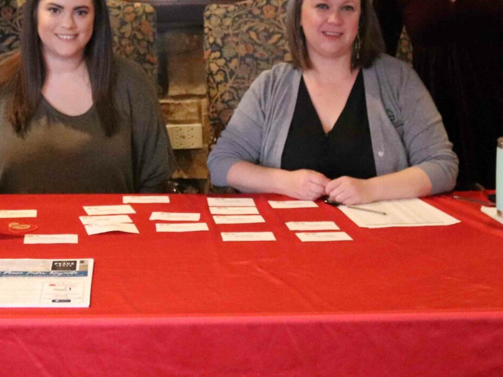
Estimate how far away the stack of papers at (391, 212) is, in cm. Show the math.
Opposite edges: (338, 208), (458, 222)
Actual span ≈ 22.0 cm
Span in pixels = √((458 - 338)² + (222 - 208)²) = 121 px
Focal length ≈ 1000 px
Distance from the camera = focal length × actual span / span in pixels = 1000 × 22.0 / 121 = 181.8 cm
